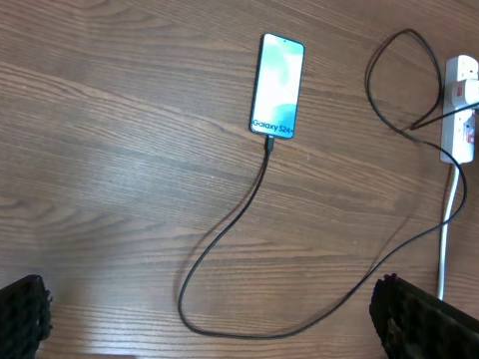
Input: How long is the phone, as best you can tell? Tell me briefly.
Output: Roughly 0.155m at its longest.
